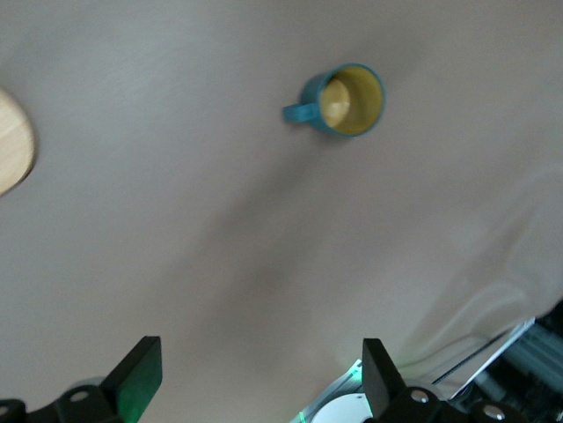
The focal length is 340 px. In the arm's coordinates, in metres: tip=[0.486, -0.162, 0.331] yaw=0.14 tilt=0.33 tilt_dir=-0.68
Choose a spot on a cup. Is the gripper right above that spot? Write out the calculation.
Cup: at (343, 99)
Spot straight below the gripper: (221, 186)
Offset right in the picture ≈ 0.176 m
Offset up in the picture ≈ 0.111 m
Picture right, in the arm's axes = (cos(yaw), sin(yaw)) = (cos(0.14), sin(0.14)) = (0.990, 0.140)
Picture up, in the arm's axes = (-sin(yaw), cos(yaw)) = (-0.140, 0.990)
Move = offset right × picture right + offset up × picture up = 0.176 × (0.990, 0.140) + 0.111 × (-0.140, 0.990) = (0.159, 0.135) m
New position = tip + move = (0.486, -0.162) + (0.159, 0.135) = (0.645, -0.027) m
Length of the move = √(0.159² + 0.135²) = 0.209 m
Lined up (within 0.02 m)? 0.209 ≥ 0.02, so no
